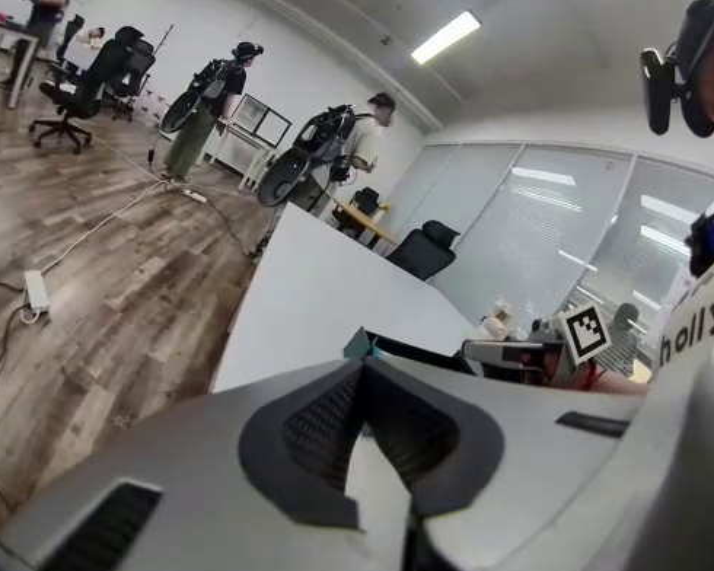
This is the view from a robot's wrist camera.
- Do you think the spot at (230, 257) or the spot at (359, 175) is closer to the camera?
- the spot at (230, 257)
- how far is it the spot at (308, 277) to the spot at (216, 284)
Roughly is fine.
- 110 centimeters
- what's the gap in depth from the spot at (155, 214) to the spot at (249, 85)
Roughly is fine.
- 113 centimeters
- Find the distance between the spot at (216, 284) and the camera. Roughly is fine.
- 122 centimeters
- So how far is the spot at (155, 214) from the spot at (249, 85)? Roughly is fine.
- 282 centimeters
